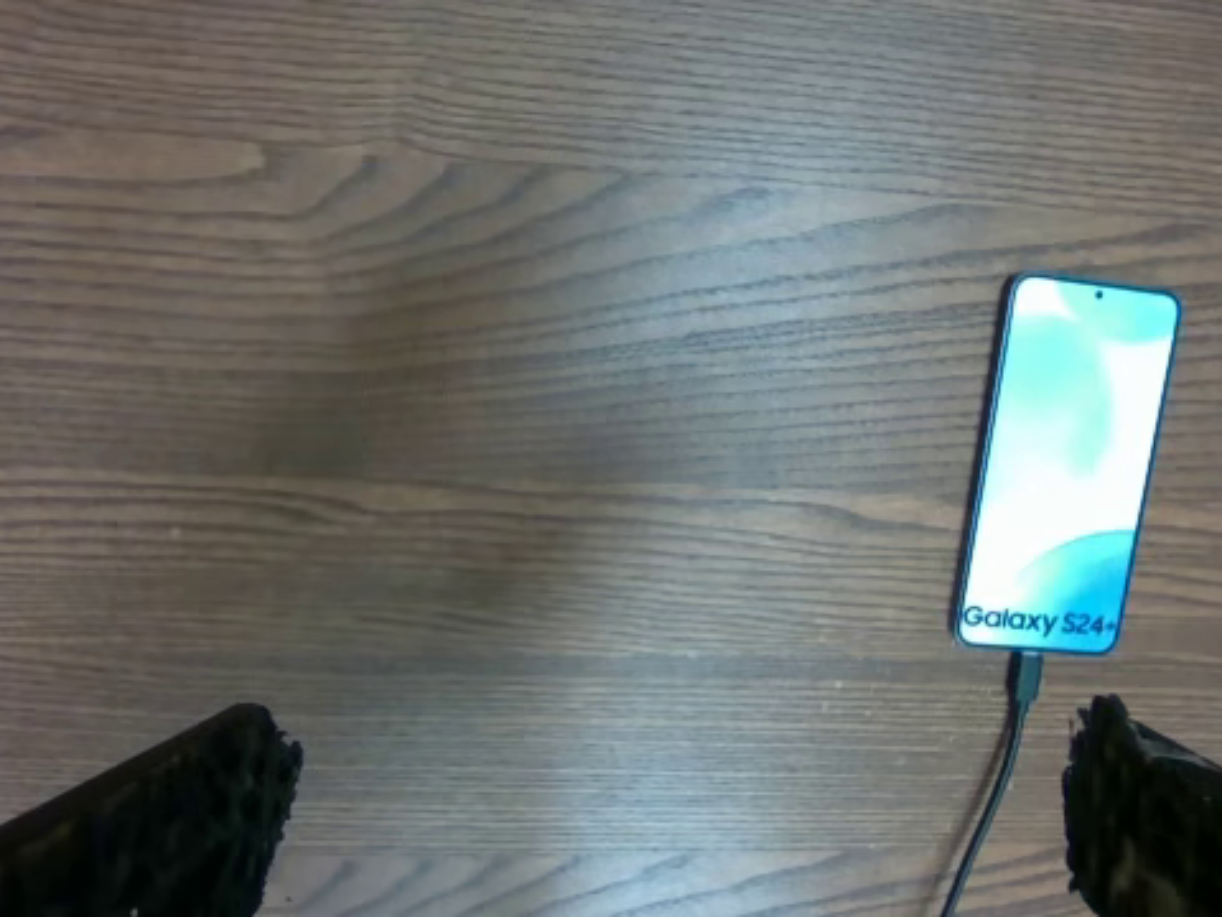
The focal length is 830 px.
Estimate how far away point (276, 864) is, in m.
0.341
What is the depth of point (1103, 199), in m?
0.339
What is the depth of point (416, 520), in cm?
32.6
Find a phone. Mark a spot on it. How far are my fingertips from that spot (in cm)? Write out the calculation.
Where the fingertips would meet: at (681, 753), depth ≈ 9.5 cm
Phone: at (1085, 332), depth ≈ 33.6 cm
Forward = object depth − fingertip depth = 33.6 − 9.5 = 24.1 cm
Right of the fingertips ≈ 16.2 cm
Down from the fingertips ≈ -8.6 cm
Straight-line distance = √(forward² + right² + down²) = √(24.1² + 16.2² + (-8.6)²) = 30.3 cm
